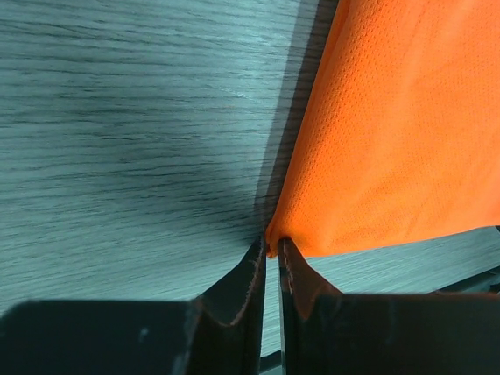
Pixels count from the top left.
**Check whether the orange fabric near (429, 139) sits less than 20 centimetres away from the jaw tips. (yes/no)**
Yes

